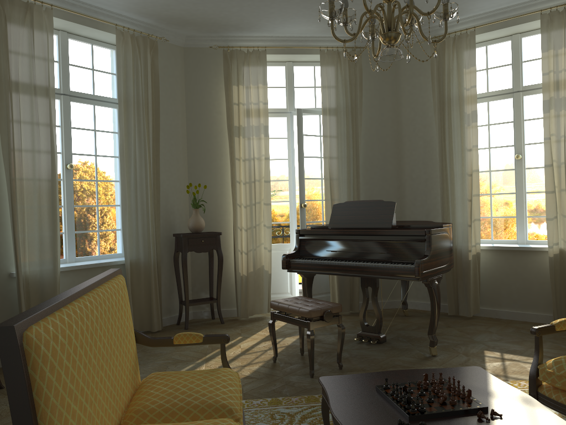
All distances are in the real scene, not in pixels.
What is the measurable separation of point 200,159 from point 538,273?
426 centimetres

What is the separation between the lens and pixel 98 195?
223 inches

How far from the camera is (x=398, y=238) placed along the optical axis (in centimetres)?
450

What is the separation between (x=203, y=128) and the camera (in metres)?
6.32

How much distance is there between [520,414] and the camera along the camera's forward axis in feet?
6.67

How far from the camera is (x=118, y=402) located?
2.03 metres

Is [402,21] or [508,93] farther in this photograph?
[508,93]

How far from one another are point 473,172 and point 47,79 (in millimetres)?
4712

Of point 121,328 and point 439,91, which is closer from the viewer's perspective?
point 121,328

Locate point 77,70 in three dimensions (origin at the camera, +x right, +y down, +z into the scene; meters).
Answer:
(-2.31, -1.59, 5.51)

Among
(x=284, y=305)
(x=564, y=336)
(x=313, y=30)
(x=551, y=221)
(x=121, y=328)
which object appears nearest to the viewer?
(x=121, y=328)

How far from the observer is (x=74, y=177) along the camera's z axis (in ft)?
17.9

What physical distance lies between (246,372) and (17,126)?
3.05m

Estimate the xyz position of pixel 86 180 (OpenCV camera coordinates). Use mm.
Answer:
(-2227, -360, 5555)

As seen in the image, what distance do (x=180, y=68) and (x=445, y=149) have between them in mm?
3472

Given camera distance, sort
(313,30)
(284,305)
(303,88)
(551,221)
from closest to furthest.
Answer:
(284,305) < (551,221) < (313,30) < (303,88)

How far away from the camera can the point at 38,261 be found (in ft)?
15.2

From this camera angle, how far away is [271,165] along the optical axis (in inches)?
265

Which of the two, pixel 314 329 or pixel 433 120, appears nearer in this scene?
pixel 314 329

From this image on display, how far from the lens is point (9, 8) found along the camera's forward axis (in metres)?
4.54

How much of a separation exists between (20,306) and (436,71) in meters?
5.23

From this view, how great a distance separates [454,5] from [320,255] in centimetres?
297

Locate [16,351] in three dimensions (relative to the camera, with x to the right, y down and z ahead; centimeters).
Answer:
(-71, 37, 130)
